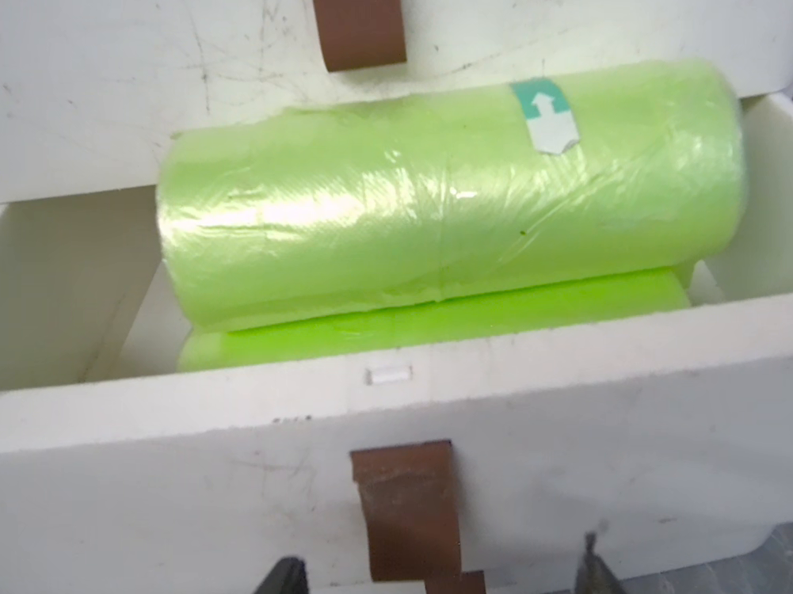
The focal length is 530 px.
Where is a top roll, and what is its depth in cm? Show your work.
Pixel: (360, 207)
Edge pixels: (161, 234), (742, 151)
Size in pixels = sqrt((742 - 161)^2 + (234 - 151)^2) = 587 px
True size: about 13.1 cm
Depth = focal length * true size / size in pixels = 530 * 13.1 / 587 = 11.8 cm
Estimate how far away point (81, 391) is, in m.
0.108
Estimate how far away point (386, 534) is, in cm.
11.8
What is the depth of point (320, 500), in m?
0.119
